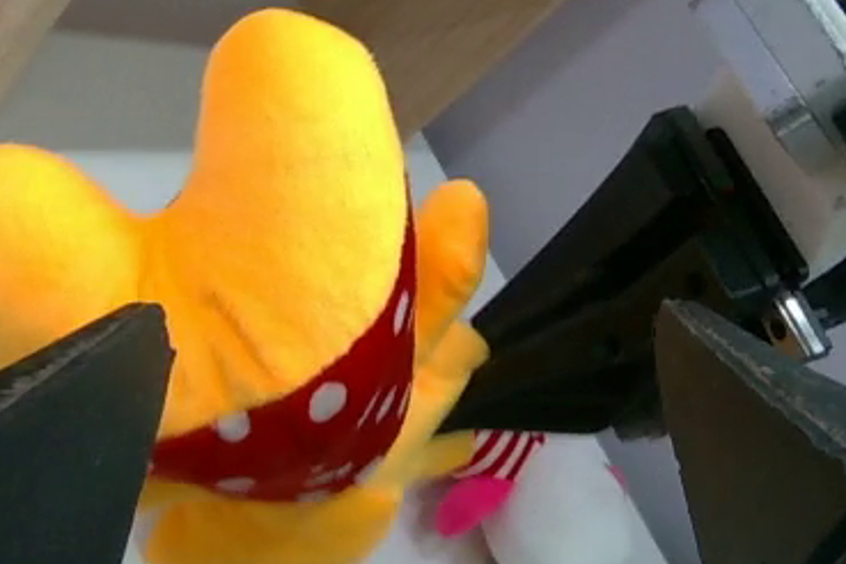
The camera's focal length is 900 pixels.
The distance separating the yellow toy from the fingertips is 2.5 centimeters.
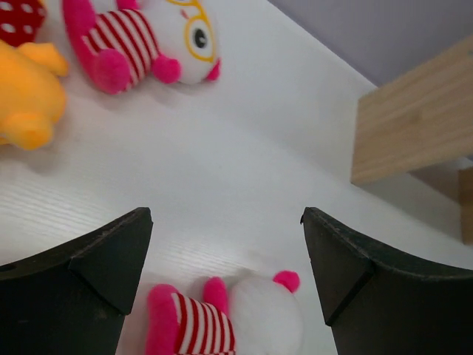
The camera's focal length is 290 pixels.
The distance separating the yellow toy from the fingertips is 22.2 centimeters.
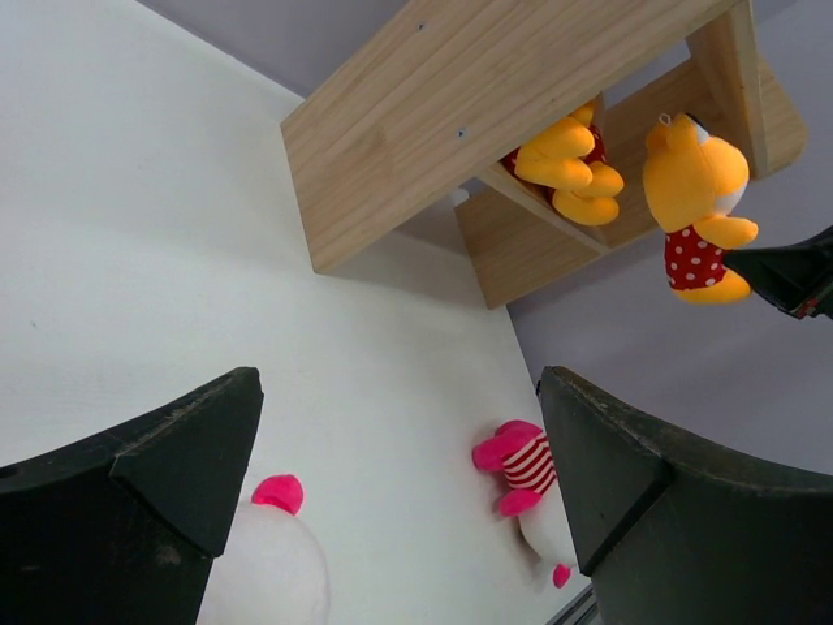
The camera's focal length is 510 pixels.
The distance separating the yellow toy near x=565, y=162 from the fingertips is 38.9 centimeters.
